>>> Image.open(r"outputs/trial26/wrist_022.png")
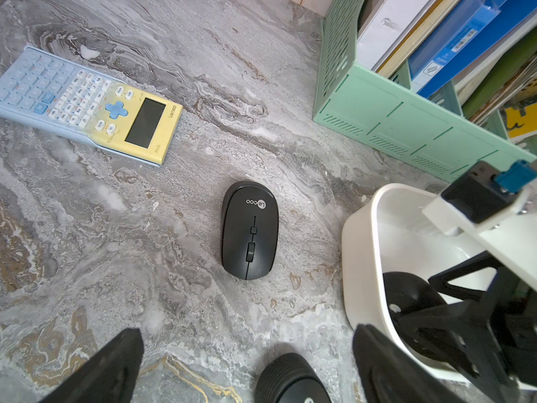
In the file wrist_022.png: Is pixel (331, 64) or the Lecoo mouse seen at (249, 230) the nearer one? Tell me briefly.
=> It looks like the Lecoo mouse seen at (249, 230) is nearer.
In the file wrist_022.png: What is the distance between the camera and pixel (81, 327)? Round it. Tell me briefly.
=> Around 0.16 m.
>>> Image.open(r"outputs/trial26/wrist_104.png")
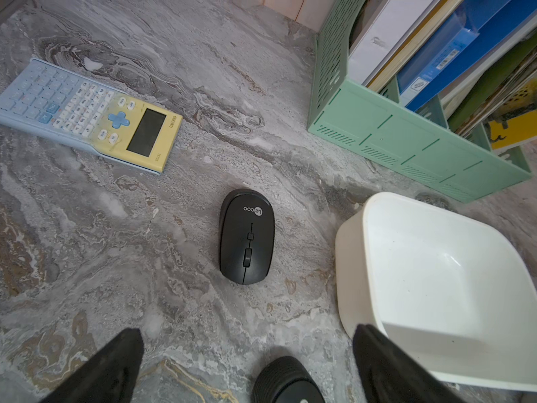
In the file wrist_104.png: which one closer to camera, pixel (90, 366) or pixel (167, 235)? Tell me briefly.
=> Closer: pixel (90, 366)
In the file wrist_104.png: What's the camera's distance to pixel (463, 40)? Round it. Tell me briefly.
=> Approximately 0.25 m.
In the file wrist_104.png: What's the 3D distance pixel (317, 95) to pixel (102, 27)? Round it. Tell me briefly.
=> Around 0.31 m, point to point.
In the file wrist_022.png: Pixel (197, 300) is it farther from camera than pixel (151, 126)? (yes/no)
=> No.
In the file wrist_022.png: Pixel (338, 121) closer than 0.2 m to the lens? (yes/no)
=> No.
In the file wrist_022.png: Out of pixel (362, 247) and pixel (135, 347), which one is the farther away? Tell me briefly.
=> I'd go with pixel (362, 247).
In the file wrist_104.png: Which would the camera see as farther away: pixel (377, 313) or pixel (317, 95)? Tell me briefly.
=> Pixel (317, 95) is further.
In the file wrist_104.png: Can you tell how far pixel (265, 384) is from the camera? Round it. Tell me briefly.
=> I'd estimate 0.18 m.
